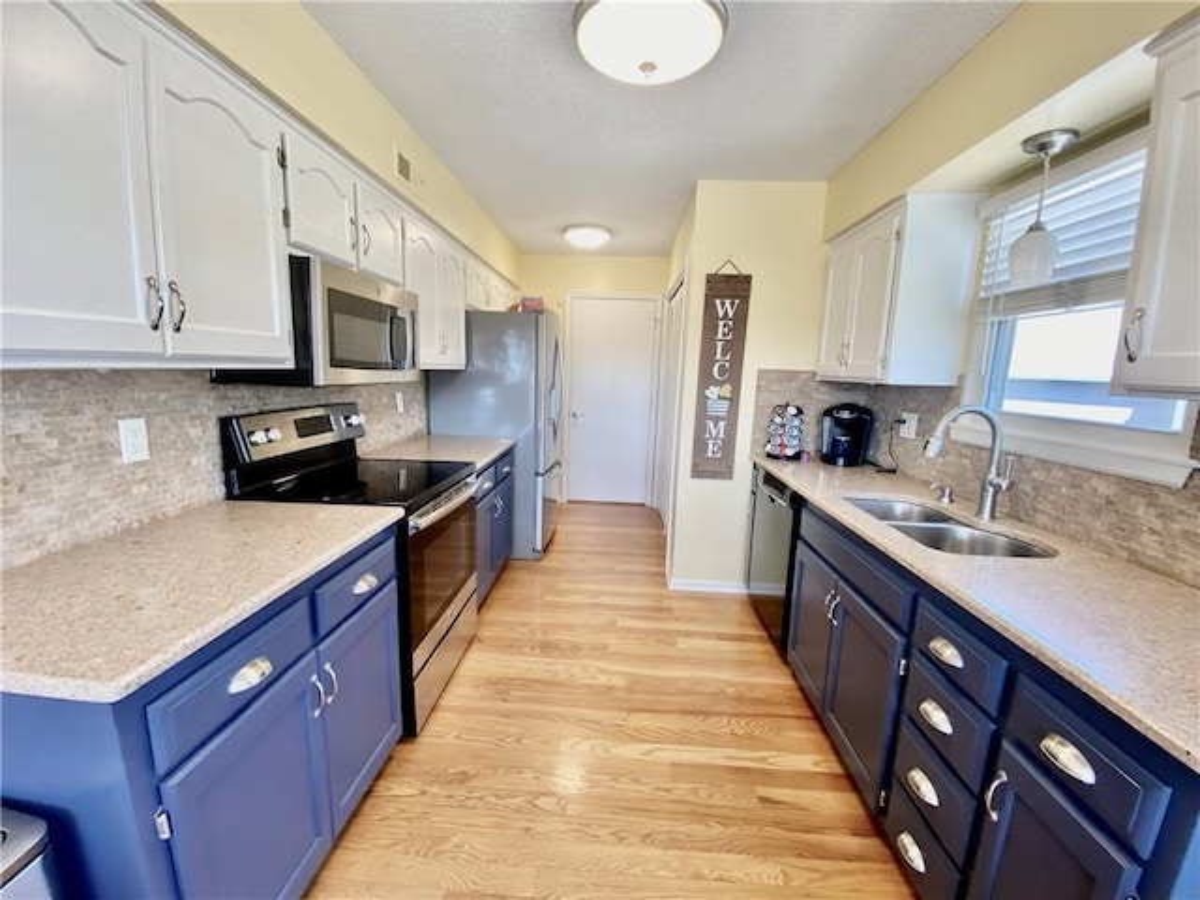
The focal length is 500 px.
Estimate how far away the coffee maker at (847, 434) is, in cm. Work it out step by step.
Edge pixels: (847, 402), (847, 466)
Physical size ≈ 34.7 cm
Apparent size = 466 - 402 = 64 px
Distance from the camera = focal length · physical size / apparent size = 500 · 34.7 / 64 = 271.1 cm
